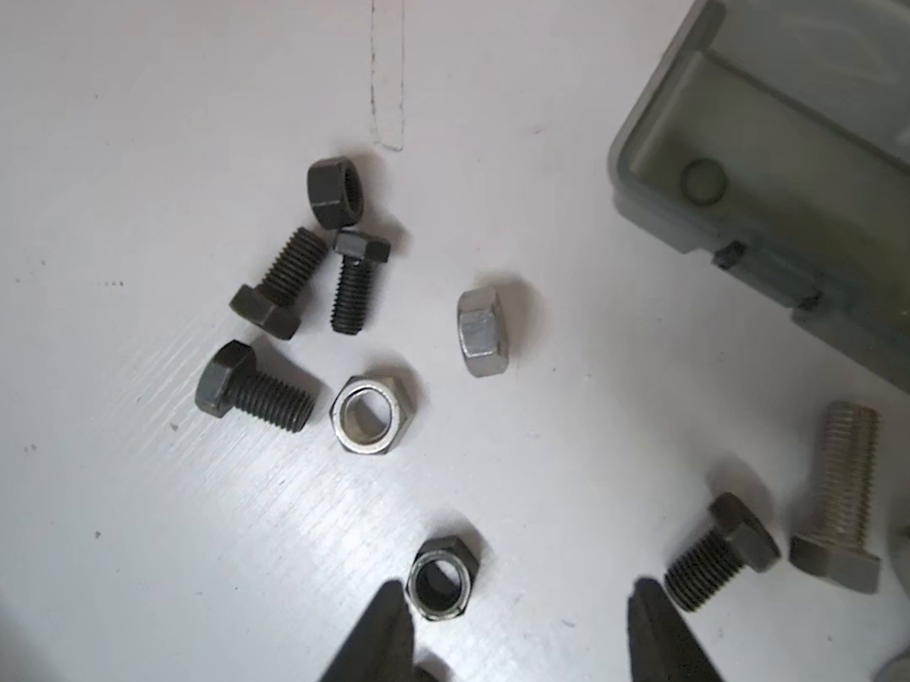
Q1. sideways move needed to align with the silver screws at (835,487)? Roughly is fine.
A1. Right by 100 millimetres.

Q2. tcp to the silver screws at (835,487) along the approach axis, how far
Roughly is fine.
A2. About 72 millimetres.

